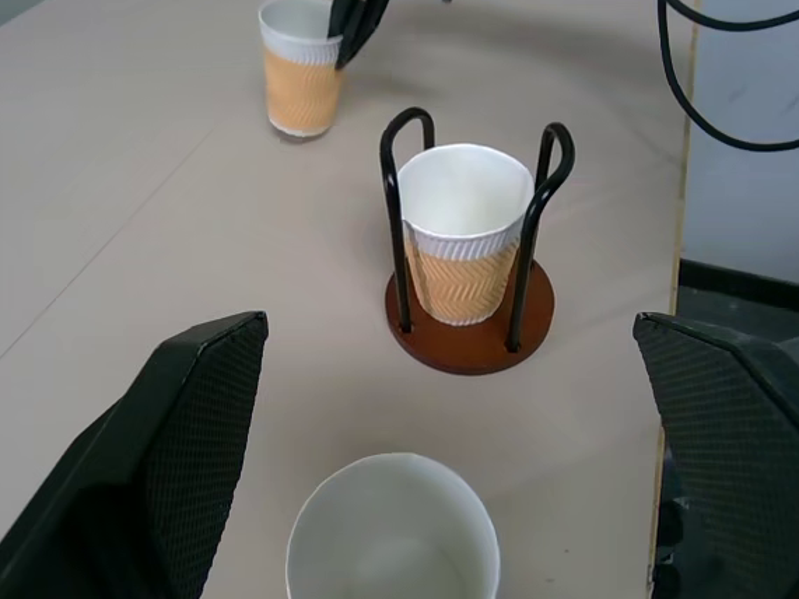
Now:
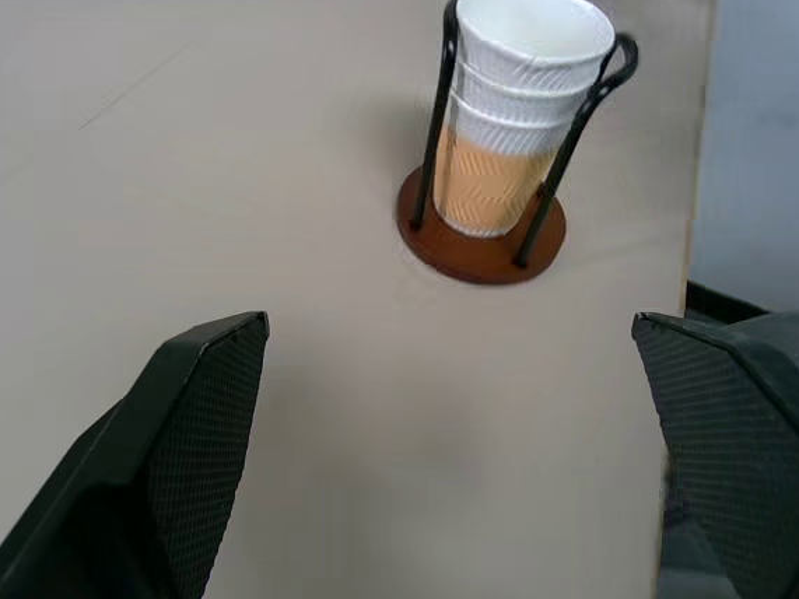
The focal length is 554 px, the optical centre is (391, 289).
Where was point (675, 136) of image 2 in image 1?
[665, 172]
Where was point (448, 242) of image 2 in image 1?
[440, 339]
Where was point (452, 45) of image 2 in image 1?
[393, 181]
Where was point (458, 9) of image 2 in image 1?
[390, 144]
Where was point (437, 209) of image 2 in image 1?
[422, 306]
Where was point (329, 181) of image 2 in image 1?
[324, 289]
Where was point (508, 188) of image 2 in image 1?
[480, 284]
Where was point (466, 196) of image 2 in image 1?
[445, 294]
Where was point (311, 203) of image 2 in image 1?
[309, 315]
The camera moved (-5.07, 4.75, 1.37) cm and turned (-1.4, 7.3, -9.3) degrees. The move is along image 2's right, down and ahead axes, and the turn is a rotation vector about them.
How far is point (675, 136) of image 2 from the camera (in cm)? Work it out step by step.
In image 1: (665, 172)
Lens distortion: small
With the camera's turn undone = (665, 172) rotated by (1.4, -7.3, 9.3) degrees = (598, 203)
Disparity in x = 598 - 675 = -77 px
Pixels from centre = 598 - 391 = 207 px
Depth = (focal length * move right - pixels from centre * move ahead) / disparity = (554 * (-5.07) - 207 * 1.37) / (-77) = (-2808.78 - 283.59) / (-77) = -3092.37 / (-77) = 40.2 cm
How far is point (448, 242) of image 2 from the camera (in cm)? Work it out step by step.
In image 1: (440, 339)
Lens distortion: small
With the camera's turn undone = (440, 339) rotated by (1.4, -7.3, 9.3) degrees = (362, 327)
Disparity in x = 362 - 448 = -86 px
Pixels from centre = 362 - 391 = -29 px
Depth = (focal length * move right - pixels from centre * move ahead) / disparity = (554 * (-5.07) - (-29) * 1.37) / (-86) = (-2808.78 - (-39.73)) / (-86) = -2769.05 / (-86) = 32.2 cm
